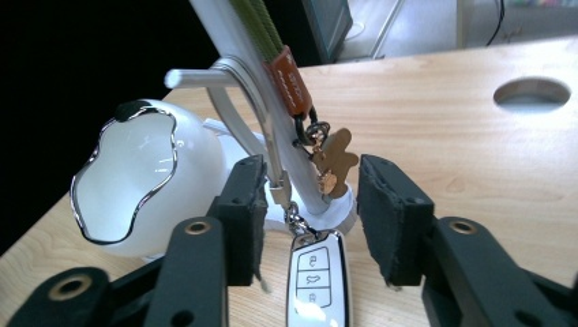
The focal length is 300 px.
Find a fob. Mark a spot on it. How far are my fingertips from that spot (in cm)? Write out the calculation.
Where the fingertips would meet: pixel (311, 180), depth ≈ 11.2 cm
Fob: pixel (318, 285), depth ≈ 17.7 cm
Ahead = object depth - fingertip depth = 17.7 - 11.2 = 6.5 cm
Right of the fingertips ≈ 0.9 cm
Down from the fingertips ≈ 6.7 cm
Total distance = √(ahead² + right² + down²) = √(6.5² + 0.9² + 6.7²) = 9.4 cm
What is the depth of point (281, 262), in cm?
22.8
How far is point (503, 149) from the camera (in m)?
0.22
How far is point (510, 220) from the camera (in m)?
0.19
